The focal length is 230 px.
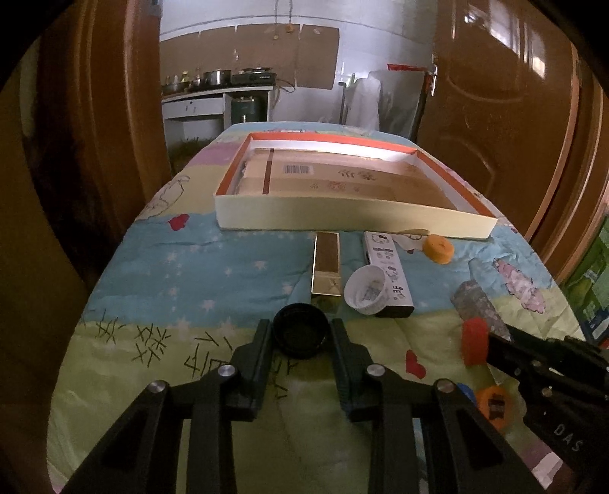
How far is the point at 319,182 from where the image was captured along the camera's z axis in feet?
0.839

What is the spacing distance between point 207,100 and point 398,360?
71.43 inches

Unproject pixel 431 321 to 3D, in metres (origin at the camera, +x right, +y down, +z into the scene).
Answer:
(0.088, 0.038, 0.139)

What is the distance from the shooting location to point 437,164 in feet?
1.001

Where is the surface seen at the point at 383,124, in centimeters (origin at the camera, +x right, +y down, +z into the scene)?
(63.4, -110.0, 150.6)

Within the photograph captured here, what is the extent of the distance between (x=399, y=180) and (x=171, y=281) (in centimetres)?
30.4

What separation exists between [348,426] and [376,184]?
0.263 meters

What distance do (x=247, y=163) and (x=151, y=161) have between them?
131mm

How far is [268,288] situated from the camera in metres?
0.150

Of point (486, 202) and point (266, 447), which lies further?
point (486, 202)

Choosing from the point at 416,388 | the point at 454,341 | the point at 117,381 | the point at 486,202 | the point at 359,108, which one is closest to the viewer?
the point at 416,388

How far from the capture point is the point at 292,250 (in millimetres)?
178

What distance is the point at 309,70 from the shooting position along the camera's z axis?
1513 mm

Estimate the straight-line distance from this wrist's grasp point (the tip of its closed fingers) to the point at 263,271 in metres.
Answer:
0.050

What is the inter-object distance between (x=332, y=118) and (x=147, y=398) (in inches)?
88.82

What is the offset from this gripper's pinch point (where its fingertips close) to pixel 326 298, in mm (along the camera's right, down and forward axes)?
(15, -15, 5)

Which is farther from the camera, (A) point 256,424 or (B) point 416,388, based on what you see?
(A) point 256,424

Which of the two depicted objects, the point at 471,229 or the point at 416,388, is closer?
the point at 416,388

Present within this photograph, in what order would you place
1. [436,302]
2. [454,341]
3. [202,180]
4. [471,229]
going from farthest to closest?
[202,180] → [471,229] → [436,302] → [454,341]

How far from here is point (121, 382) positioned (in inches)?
3.54

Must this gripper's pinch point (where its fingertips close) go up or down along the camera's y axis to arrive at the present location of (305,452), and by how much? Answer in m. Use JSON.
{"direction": "down", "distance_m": 0.052}

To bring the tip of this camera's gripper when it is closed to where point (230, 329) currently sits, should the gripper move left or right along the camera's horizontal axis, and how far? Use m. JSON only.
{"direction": "left", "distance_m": 0.041}

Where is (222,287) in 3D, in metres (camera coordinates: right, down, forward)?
(-0.052, 0.015, 0.147)

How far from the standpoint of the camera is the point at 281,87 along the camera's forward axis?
5.186ft

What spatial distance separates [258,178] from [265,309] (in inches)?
7.05

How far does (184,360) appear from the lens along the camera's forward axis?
0.355 feet

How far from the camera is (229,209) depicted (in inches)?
6.99
